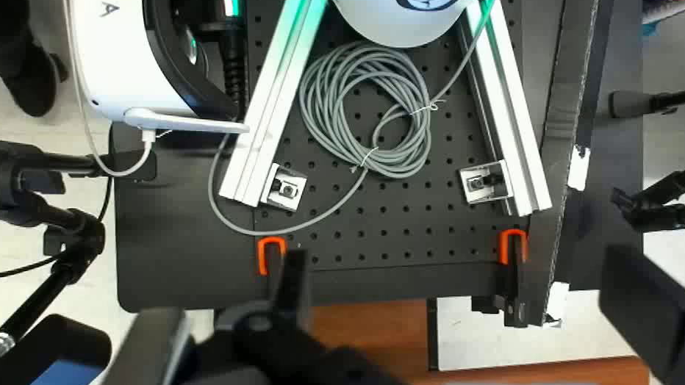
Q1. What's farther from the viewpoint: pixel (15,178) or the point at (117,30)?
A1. The point at (117,30).

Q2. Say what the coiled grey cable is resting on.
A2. The coiled grey cable is resting on a black board with rows of holes.

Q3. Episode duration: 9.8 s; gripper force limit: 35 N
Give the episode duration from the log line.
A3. 9.8 s

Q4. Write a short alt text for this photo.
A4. Top-down view of a dark workbench with a coiled grey cable, metal rails, white equipment and orange-tipped clamps.

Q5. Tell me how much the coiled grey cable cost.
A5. Can't tell from the photo.

